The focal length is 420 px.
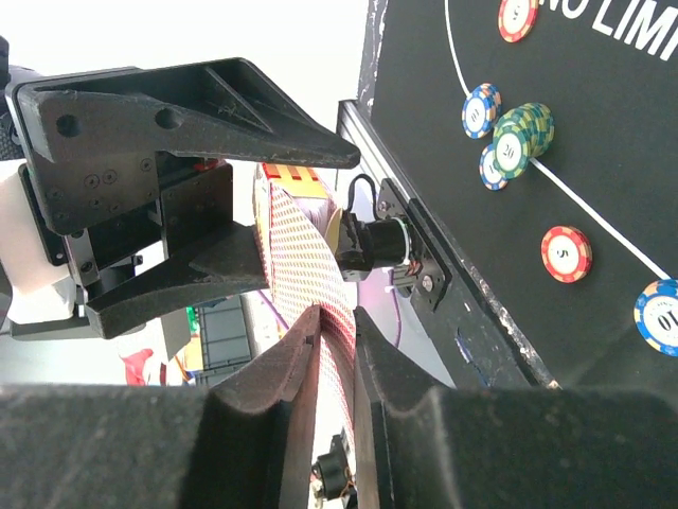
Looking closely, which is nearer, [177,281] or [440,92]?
[177,281]

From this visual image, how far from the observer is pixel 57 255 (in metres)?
0.184

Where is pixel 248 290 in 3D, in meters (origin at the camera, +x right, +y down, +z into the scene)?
(-0.048, 0.016, 0.219)

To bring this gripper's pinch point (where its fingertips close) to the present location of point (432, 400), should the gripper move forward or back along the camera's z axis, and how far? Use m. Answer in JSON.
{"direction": "back", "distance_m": 0.113}

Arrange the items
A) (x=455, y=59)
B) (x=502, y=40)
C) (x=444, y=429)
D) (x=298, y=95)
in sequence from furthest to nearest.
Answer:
(x=298, y=95)
(x=455, y=59)
(x=502, y=40)
(x=444, y=429)

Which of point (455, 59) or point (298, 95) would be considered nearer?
point (455, 59)

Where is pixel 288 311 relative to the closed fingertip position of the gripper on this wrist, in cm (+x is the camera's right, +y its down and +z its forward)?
(-2.1, 0.3, 3.3)

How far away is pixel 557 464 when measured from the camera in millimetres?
30

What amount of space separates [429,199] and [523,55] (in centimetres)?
19.9

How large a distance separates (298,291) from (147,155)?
0.308 feet

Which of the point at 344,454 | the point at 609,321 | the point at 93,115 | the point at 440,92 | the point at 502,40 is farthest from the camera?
the point at 344,454

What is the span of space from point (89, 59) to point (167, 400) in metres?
0.693

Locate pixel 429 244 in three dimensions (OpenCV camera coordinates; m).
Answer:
(0.109, -0.017, 0.502)

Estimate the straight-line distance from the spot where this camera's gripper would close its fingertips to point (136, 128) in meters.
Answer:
0.100

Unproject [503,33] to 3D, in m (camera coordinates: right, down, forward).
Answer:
(0.130, -0.178, 0.325)

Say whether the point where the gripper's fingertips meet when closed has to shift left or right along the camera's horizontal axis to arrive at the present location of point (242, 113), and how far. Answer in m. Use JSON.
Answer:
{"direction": "left", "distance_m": 0.041}

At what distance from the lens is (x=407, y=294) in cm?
59.0

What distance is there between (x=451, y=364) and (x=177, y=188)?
1.304 ft

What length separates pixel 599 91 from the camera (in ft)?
0.848

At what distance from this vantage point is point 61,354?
274.2cm

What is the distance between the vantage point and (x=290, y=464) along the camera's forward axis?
0.062 meters

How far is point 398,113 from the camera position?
0.531 meters

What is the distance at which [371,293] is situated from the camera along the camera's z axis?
2.441 ft

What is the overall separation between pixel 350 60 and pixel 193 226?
54.1 centimetres

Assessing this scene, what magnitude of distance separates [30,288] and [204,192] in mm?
91

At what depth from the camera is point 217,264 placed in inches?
8.60

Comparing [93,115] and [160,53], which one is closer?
[93,115]
